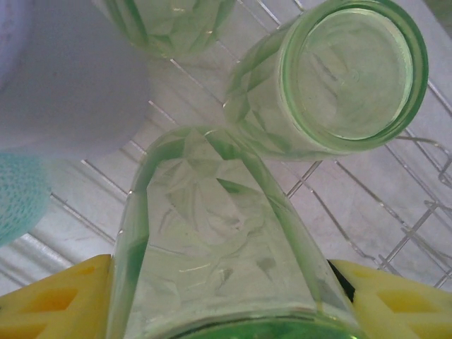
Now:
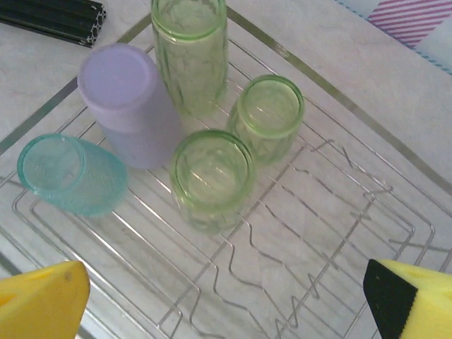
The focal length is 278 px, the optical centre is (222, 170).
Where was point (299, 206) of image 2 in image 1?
[347, 189]
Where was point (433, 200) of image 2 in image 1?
out of view
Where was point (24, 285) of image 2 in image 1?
on the gripper
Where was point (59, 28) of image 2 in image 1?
out of view
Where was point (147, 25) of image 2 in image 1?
out of view
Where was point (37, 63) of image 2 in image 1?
out of view
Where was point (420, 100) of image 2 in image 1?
out of view
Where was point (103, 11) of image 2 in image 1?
out of view
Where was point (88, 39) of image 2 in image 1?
out of view
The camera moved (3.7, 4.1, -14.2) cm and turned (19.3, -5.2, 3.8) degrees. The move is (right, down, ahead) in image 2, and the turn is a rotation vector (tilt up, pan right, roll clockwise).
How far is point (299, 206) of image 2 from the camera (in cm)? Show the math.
Same point in image 1: (347, 189)
Lens distortion: small
Without the rotation = (347, 189) rotated by (-19.3, 5.2, -3.8) degrees = (395, 282)
Parallax in x = 395 - 299 = 96 px
Pixels from centre = 395 - 222 = 173 px
Depth = (focal length * move right - pixels from centre * move ahead) / parallax = (278 * 3.7 - 173 * (-14.2)) / 96 = (1028.6 - (-2456.6)) / 96 = 3485.2 / 96 = 36.3 cm
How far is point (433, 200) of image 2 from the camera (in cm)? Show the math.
Same point in image 1: out of view, so can't triangulate
Depth ≈ 37.6 cm
